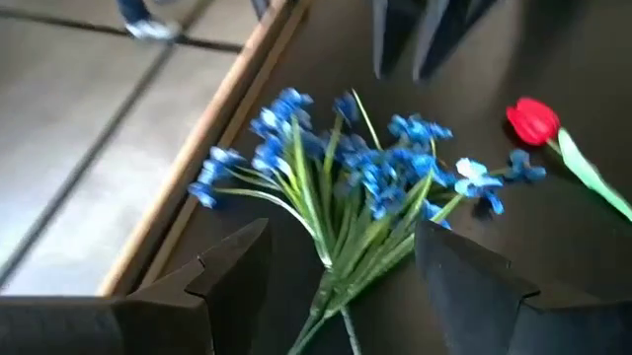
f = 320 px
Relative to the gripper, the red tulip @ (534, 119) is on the right.
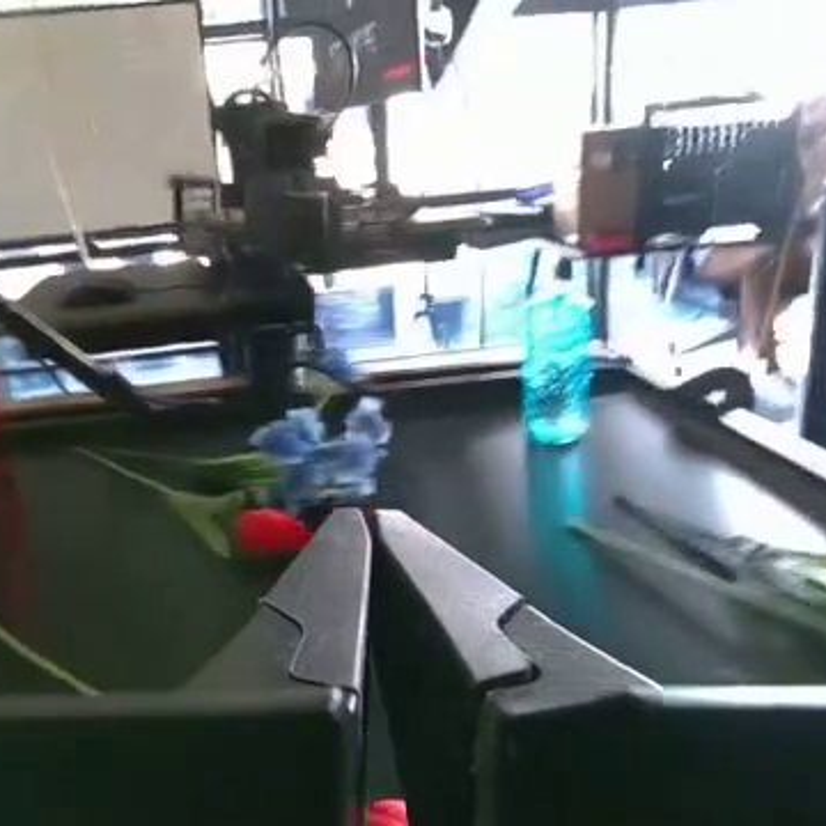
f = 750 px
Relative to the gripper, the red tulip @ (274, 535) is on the left.
